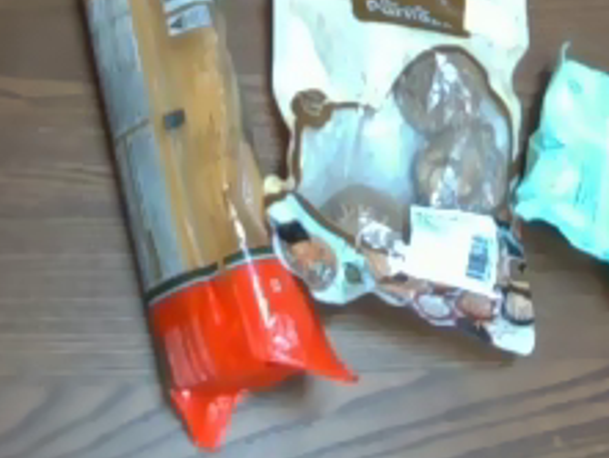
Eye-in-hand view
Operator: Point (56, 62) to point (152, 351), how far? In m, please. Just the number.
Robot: 0.162
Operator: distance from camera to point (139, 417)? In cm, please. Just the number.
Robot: 42.6
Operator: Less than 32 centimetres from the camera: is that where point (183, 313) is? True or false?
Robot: false
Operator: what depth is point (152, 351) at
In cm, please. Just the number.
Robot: 43.6
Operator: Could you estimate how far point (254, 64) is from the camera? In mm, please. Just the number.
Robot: 493
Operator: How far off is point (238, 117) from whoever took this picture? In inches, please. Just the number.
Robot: 17.0
